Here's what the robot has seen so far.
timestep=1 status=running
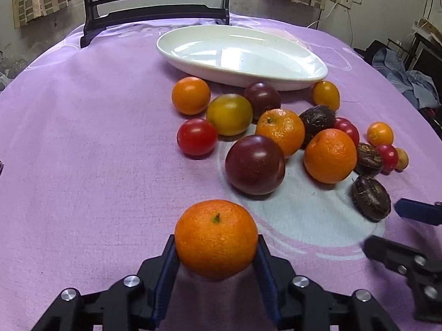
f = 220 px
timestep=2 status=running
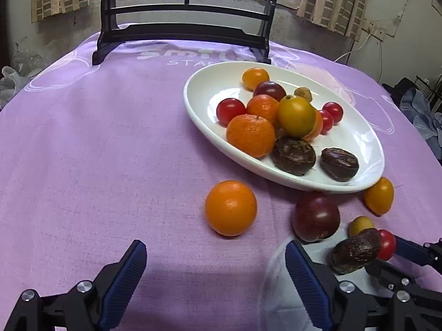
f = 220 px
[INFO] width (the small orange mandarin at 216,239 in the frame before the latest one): 4 cm
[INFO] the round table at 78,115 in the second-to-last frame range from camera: 19 cm
